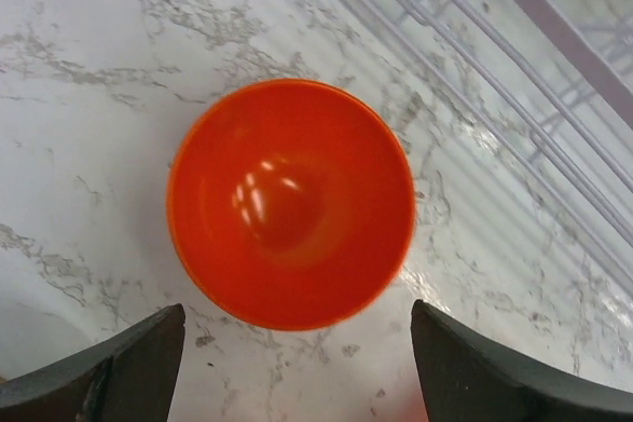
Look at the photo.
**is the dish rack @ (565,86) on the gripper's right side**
yep

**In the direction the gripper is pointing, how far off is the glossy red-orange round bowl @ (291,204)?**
about 8.2 cm

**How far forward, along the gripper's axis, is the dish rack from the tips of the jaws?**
about 18.2 cm

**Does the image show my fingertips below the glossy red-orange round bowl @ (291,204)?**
yep

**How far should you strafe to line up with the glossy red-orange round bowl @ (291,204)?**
left 0.3 cm

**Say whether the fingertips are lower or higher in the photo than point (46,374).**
higher

